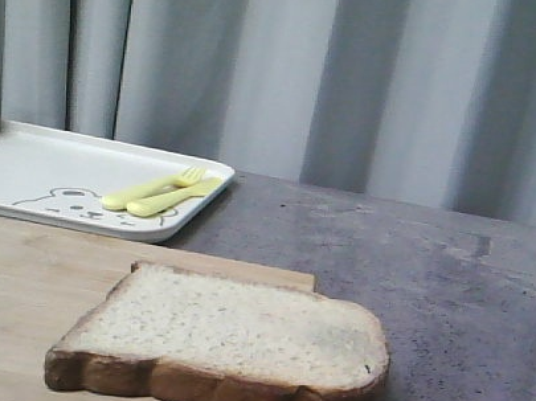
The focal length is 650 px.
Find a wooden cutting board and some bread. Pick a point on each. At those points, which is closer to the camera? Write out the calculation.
Wooden cutting board: pixel (29, 393), depth ≈ 25.5 cm
Bread: pixel (228, 342), depth ≈ 28.8 cm
Depths: 25.5 < 28.8
Answer: wooden cutting board
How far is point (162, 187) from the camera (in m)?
0.59
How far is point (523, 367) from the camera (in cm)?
39.7
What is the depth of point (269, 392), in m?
0.26
